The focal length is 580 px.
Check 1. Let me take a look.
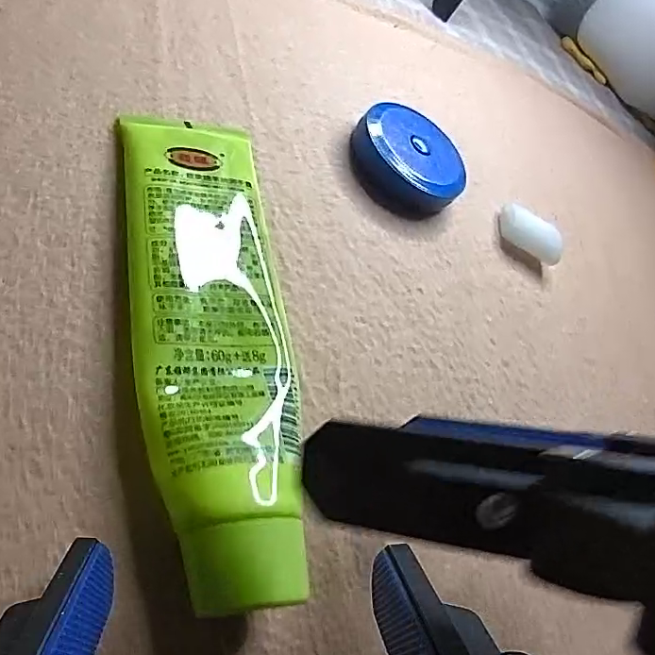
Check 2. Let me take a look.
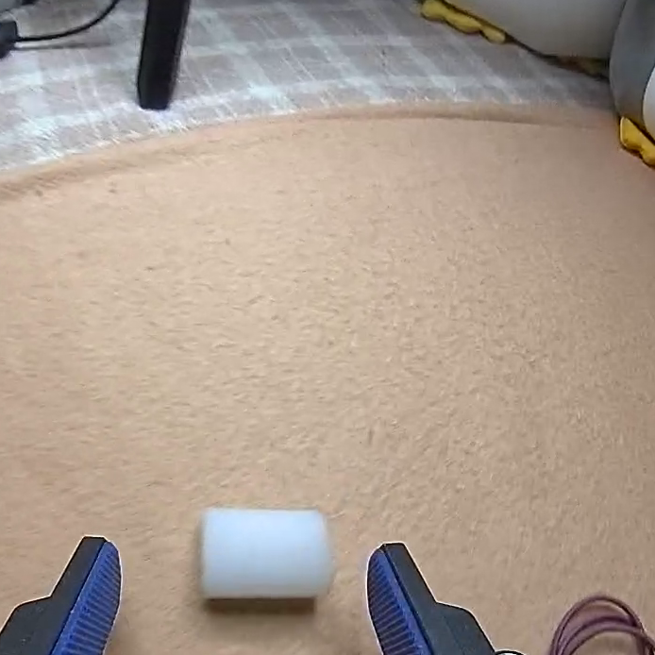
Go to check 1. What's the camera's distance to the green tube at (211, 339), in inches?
5.7 in.
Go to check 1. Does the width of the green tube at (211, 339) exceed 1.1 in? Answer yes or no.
Yes.
